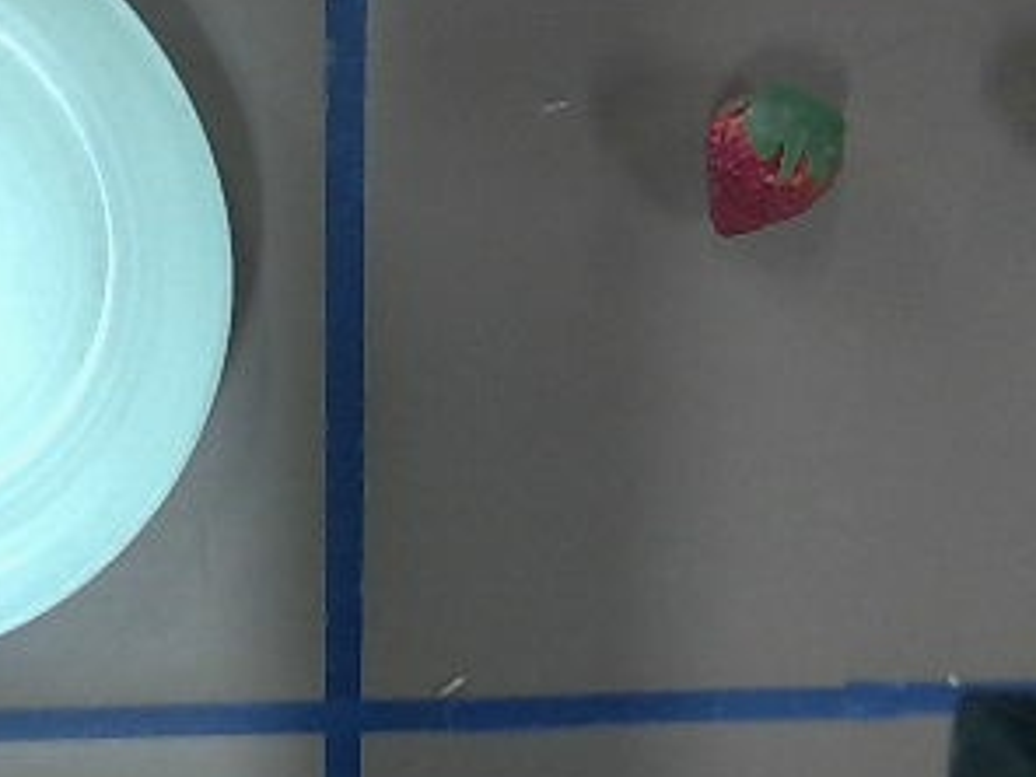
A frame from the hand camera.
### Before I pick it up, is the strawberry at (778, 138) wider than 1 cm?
yep

